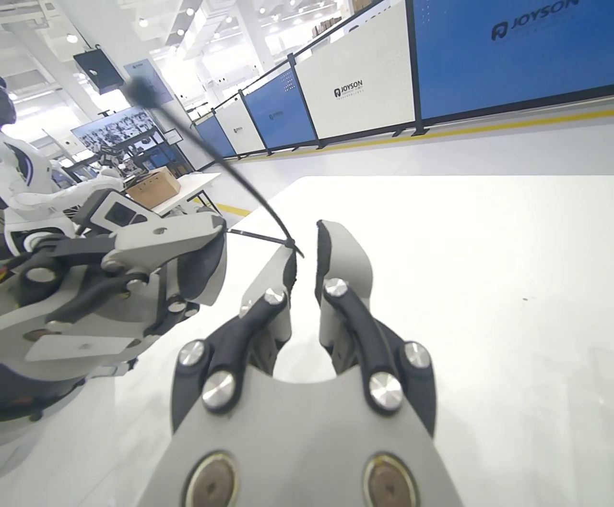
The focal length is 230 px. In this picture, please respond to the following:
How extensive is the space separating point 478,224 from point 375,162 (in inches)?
71.03

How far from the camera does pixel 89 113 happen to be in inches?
149.47

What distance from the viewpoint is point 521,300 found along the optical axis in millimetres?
200

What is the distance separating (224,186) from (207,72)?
10.819 feet

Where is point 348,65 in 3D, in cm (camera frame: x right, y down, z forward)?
(36.3, -173.0, 208.9)

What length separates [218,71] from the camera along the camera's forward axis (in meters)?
4.53

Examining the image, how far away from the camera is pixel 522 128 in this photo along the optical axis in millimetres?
1500

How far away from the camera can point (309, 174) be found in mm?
2238

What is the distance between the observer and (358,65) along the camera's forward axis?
79.93 inches

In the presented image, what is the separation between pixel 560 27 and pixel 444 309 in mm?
2229

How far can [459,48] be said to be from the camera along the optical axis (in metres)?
1.60

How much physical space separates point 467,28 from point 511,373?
90.77 inches

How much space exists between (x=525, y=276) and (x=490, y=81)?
2212mm

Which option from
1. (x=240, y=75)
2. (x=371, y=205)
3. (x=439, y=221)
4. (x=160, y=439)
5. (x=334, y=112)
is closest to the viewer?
(x=160, y=439)

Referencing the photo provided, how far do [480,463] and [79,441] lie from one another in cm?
180.0

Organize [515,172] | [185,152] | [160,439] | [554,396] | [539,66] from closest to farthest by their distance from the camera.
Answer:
[554,396]
[160,439]
[515,172]
[539,66]
[185,152]

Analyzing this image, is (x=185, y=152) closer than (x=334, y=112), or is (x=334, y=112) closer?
(x=334, y=112)

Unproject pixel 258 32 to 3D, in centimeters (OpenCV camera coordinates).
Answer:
(-102.2, -413.0, 417.5)

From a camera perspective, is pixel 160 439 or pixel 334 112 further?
pixel 334 112

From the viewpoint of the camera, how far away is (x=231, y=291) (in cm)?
36.7

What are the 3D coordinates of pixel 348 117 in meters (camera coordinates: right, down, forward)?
(0.428, -1.416, 2.419)

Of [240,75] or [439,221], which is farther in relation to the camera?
[240,75]

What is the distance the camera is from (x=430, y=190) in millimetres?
369
